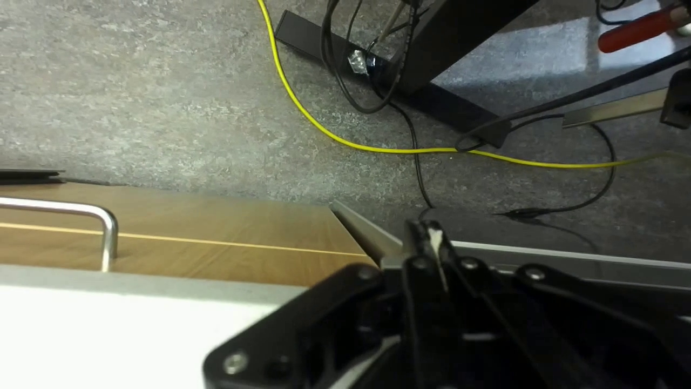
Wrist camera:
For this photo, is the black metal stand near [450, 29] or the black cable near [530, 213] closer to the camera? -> the black metal stand
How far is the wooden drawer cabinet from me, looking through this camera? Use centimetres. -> 33.7 cm
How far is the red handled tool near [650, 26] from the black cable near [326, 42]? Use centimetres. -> 69.7 cm
